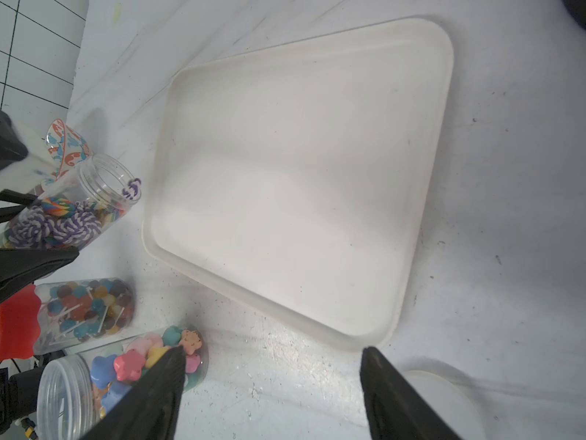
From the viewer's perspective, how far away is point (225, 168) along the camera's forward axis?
25.8 cm

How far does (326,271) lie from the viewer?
0.652ft

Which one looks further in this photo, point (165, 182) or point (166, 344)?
point (165, 182)

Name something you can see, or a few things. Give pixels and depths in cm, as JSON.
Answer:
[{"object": "white tray", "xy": [291, 171], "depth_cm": 22.0}]

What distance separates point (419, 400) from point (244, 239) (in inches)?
7.43

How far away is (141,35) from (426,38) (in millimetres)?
423

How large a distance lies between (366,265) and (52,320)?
32.8 cm

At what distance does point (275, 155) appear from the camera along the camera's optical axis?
9.01 inches

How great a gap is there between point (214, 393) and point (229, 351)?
1.83 inches

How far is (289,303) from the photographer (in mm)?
212

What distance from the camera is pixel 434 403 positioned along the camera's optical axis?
16.0 centimetres

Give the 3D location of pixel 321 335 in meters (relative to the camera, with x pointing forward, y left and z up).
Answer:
(0.191, -0.021, -0.082)

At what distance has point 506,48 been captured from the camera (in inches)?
6.28

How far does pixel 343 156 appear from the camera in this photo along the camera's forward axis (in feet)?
0.654

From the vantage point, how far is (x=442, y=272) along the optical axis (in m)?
0.164

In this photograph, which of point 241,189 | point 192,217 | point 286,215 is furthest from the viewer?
point 192,217

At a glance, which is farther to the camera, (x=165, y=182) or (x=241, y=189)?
(x=165, y=182)

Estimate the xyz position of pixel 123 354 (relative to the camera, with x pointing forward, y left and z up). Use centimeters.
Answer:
(19.8, 14.6, -10.7)
